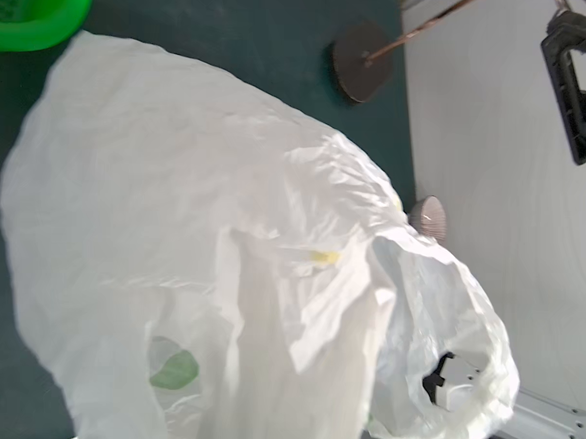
Question: Tell me the distance between the camera and the point at (367, 24).
Answer: 65.7 cm

Question: What is the depth value of the point at (567, 347)?
Answer: 60.4 cm

Question: Along the viewing direction, how far away is the point at (559, 261)?
Answer: 61.3 cm

Question: whether the point at (566, 172) is farther from the viewer than the point at (265, 43)
True or false?
Answer: true

Question: Length of the straight line joining the point at (367, 24) and the point at (566, 172)?
Answer: 46.1 cm

Question: Find the distance between the point at (421, 211) and the camera.
Answer: 68.3 cm

Question: Can you tell how far the point at (549, 333) is from the camera?
Answer: 62.3 cm

